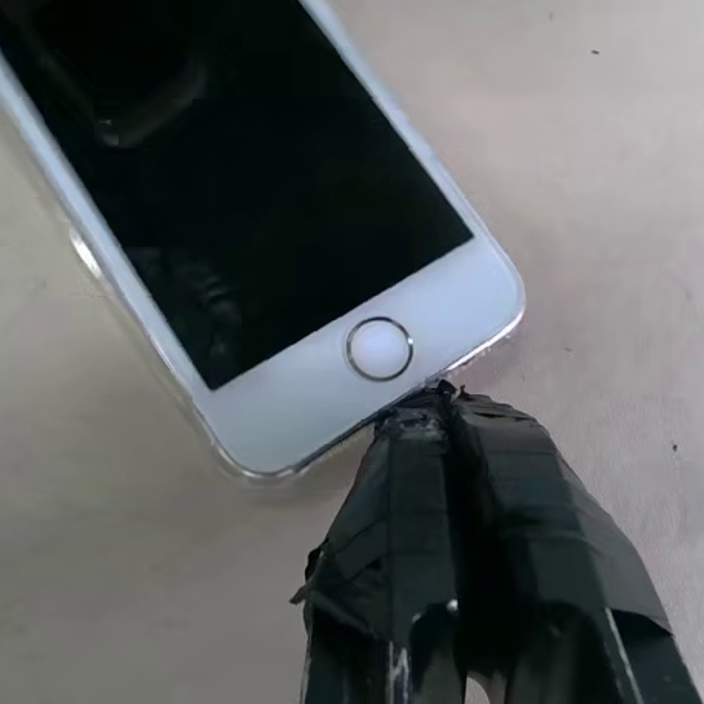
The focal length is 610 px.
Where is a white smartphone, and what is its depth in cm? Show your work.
Position in the image: (305, 268)
Endpoints: (88, 260), (366, 66)
Size in pixels = √((366 - 88)² + (260 - 66)²) = 339 px
Real size ≈ 6.0 cm
Depth = focal length · real size / size in pixels = 610 · 6.0 / 339 = 10.8 cm
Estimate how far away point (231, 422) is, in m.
0.091
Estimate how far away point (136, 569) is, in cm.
9.1
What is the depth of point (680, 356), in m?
0.115
